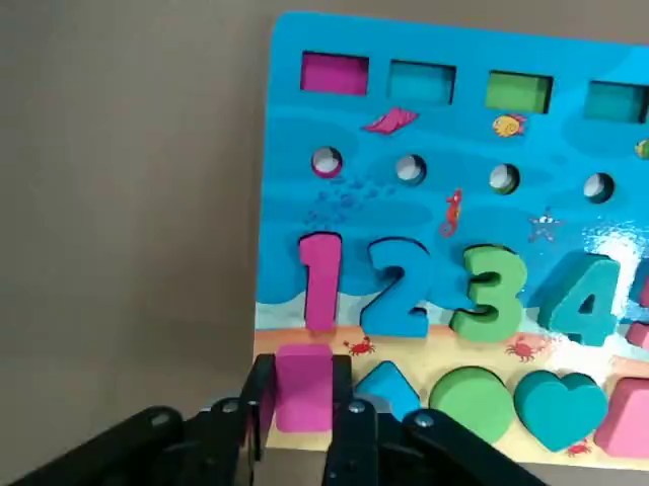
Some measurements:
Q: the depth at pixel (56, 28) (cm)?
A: about 14 centimetres
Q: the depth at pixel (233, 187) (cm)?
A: about 15 centimetres
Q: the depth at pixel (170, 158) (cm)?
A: about 15 centimetres
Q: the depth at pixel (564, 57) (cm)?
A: about 14 centimetres
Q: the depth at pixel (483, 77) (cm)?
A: about 14 centimetres
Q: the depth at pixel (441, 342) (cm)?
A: about 16 centimetres
